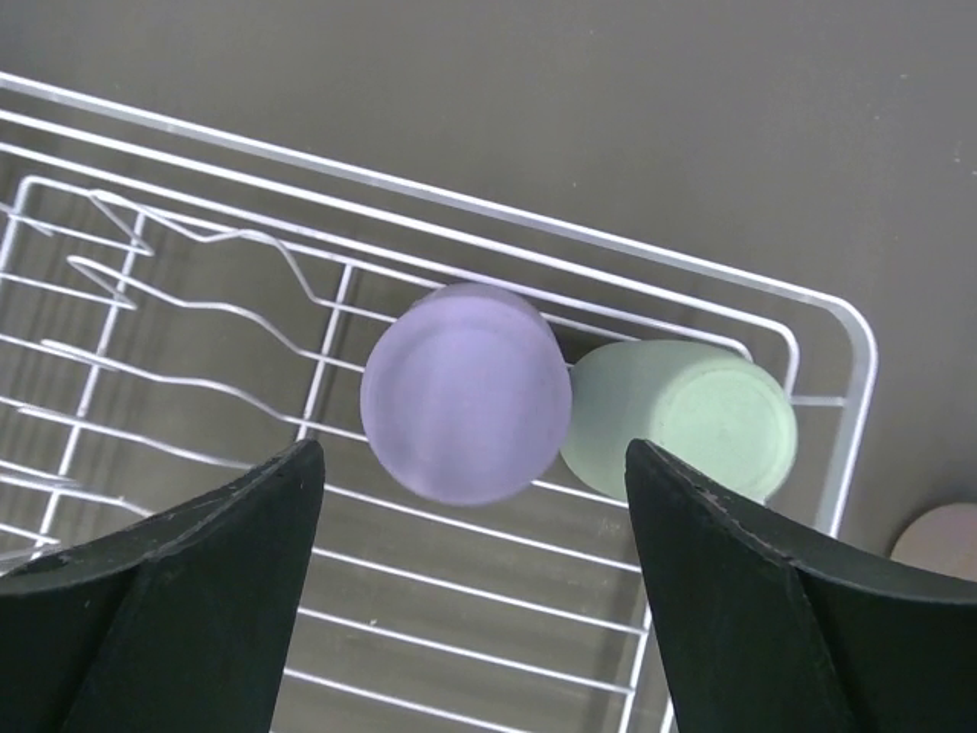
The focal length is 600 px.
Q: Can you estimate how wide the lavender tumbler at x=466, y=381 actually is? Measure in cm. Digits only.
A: 6.0
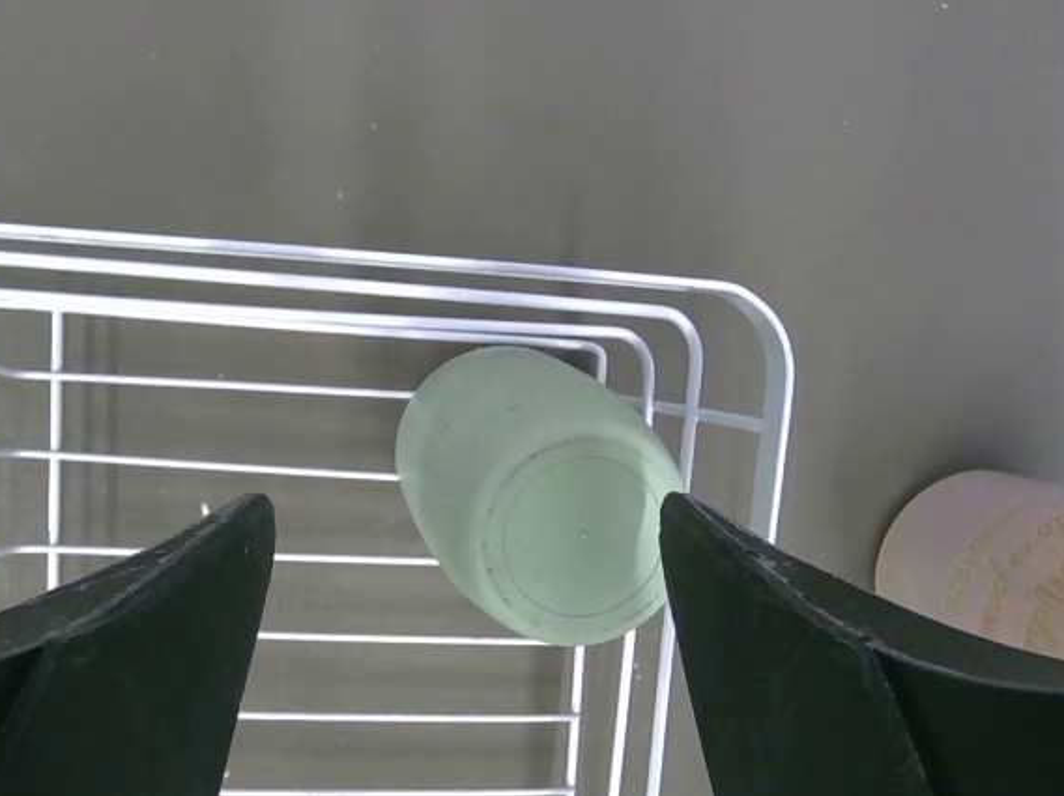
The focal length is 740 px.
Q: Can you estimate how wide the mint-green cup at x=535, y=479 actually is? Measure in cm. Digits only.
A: 5.7
